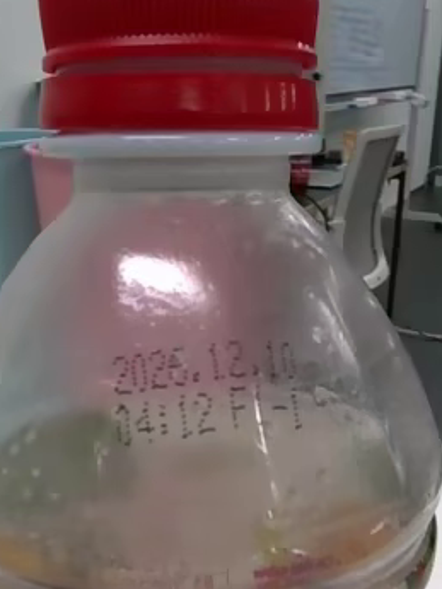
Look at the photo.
Q: please estimate depth for pixel (432, 274)
Options: 13ft | 28ft
A: 13ft
Q: Please compare pixel (29, 70) and pixel (422, 151) and say which is nearer to the camera.
Options: pixel (422, 151) | pixel (29, 70)
A: pixel (29, 70)
Q: Is pixel (17, 152) or pixel (425, 333) the nearer one?
Options: pixel (17, 152) | pixel (425, 333)
A: pixel (17, 152)
Q: Depth to pixel (335, 31), please.
Options: 11ft | 6ft | 3ft | 21ft
A: 11ft
Q: What is the Euclidean distance between pixel (422, 151) and pixel (374, 163)?
Options: 14ft | 7ft | 3ft
A: 14ft
Q: I want to know how far pixel (374, 163) is from the camera.
Options: 13ft | 39ft | 22ft | 8ft
A: 8ft
Q: What distance separates pixel (432, 274) from pixel (29, 70)?
Options: 24ft | 14ft | 39ft | 8ft
A: 8ft
